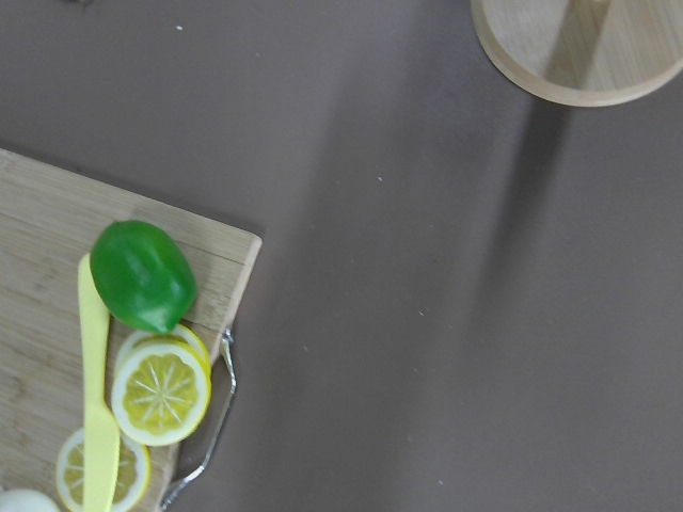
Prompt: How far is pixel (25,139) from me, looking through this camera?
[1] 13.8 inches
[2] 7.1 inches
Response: [1] 13.8 inches

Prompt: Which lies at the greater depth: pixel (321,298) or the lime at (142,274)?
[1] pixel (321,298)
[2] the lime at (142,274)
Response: [1] pixel (321,298)

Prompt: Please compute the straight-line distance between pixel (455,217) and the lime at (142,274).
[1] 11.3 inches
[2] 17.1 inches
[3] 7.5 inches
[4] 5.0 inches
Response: [3] 7.5 inches

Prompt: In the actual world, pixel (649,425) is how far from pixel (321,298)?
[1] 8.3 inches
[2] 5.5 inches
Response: [1] 8.3 inches

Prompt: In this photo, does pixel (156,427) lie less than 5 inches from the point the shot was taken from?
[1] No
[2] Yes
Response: [1] No

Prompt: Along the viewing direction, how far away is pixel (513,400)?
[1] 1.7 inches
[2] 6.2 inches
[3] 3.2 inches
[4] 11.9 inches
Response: [4] 11.9 inches

